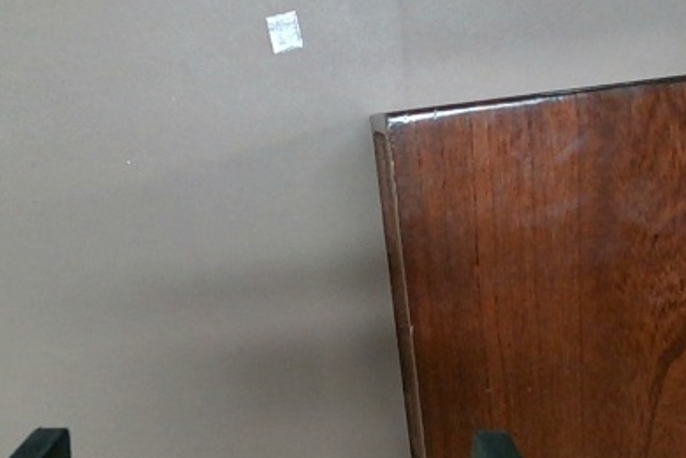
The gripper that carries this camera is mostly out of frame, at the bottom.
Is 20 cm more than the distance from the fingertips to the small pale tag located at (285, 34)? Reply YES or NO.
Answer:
NO
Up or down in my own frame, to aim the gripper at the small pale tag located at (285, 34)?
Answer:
up
